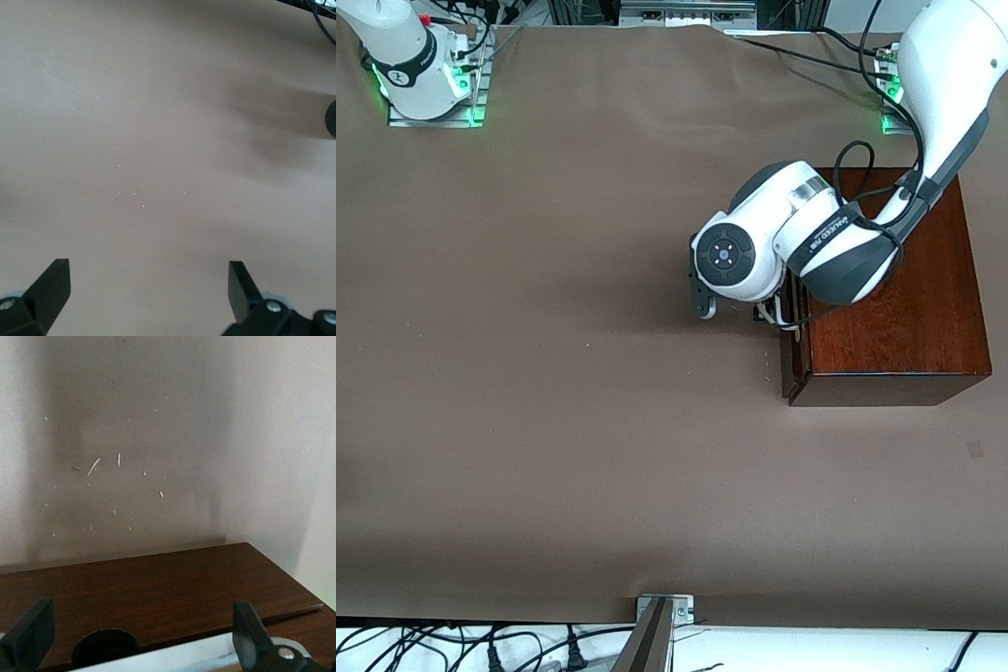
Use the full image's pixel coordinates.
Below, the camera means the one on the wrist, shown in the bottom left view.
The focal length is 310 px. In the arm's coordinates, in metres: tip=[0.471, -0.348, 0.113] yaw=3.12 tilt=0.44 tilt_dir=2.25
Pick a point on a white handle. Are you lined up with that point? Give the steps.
White handle: at (158, 665)
Going straight down, the gripper lands at: (100, 529)
Error right in the image ≈ 0.007 m
Error up in the image ≈ -0.006 m
Image right, in the arm's axes = (cos(yaw), sin(yaw)) = (cos(3.12), sin(3.12)) = (-1.000, 0.022)
Image up, in the arm's axes = (-sin(yaw), cos(yaw)) = (-0.022, -1.000)
Move = error right * image right + error up * image up = 0.007 * (-1.000, 0.022) + (-0.006) * (-0.022, -1.000) = (-0.007, 0.006) m
New position = tip + move = (0.471, -0.348) + (-0.007, 0.006) = (0.464, -0.342) m
Distance to move = sqrt((-0.007)^2 + 0.006^2) = 0.009 m
Lined up (within 0.02 m)? 0.009 < 0.02, so yes
